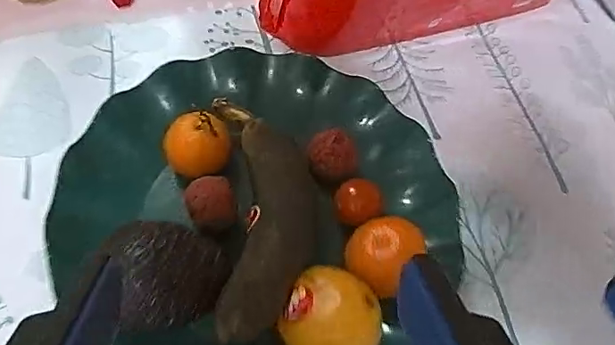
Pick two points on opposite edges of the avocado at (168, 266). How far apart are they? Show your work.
Actual span ~ 5.1 cm
Edges: (159, 221), (181, 325)
Apparent span = sqrt((181 - 159)**2 + (325 - 221)**2) = 106 px
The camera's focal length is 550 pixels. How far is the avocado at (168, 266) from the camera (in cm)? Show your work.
Distance = focal length * actual span / apparent span = 550 * 5.1 / 106 = 26.5 cm
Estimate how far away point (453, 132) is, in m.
0.367
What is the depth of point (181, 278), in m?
0.250
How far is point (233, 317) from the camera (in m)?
0.241
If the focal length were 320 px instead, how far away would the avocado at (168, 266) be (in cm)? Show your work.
Distance = focal length * actual span / apparent span = 320 * 5.1 / 106 = 15.4 cm
